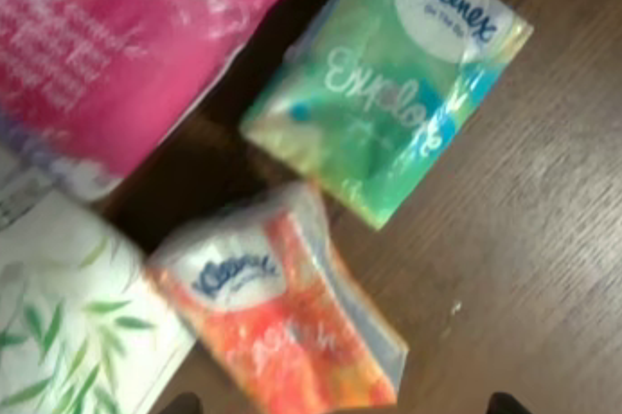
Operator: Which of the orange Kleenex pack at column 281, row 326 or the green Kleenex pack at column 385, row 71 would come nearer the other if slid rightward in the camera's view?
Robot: the orange Kleenex pack
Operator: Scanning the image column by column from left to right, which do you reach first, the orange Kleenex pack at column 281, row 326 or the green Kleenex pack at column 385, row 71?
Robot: the orange Kleenex pack
